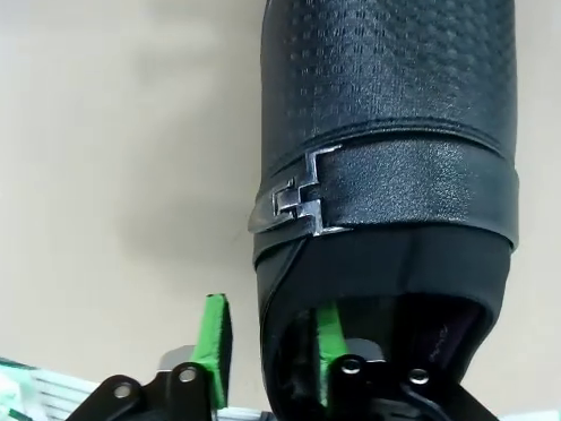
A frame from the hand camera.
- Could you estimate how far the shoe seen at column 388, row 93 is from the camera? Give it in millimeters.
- 103 millimeters.
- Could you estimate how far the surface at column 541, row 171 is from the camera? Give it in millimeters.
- 179 millimeters.
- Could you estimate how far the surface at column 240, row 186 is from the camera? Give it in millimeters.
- 187 millimeters.
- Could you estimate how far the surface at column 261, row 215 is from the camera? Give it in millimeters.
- 121 millimeters.
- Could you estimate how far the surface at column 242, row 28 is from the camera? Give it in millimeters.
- 157 millimeters.
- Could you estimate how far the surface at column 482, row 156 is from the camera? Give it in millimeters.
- 99 millimeters.
